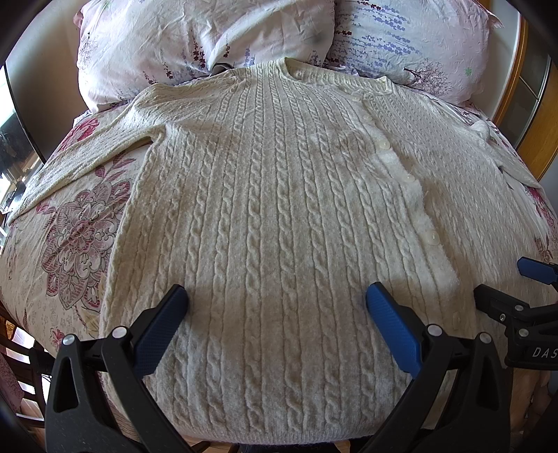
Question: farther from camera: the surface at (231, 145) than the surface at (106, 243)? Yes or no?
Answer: Yes.

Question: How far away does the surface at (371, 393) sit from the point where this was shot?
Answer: About 73 millimetres.

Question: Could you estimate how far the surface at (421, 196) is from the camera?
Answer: About 132 millimetres.

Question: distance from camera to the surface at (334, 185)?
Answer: About 143 millimetres.

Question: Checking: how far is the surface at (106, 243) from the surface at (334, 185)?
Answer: About 178 millimetres.

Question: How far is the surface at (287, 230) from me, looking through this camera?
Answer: About 126 millimetres.

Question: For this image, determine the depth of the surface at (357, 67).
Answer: About 306 millimetres.

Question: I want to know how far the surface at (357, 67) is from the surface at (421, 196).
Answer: About 336 millimetres.

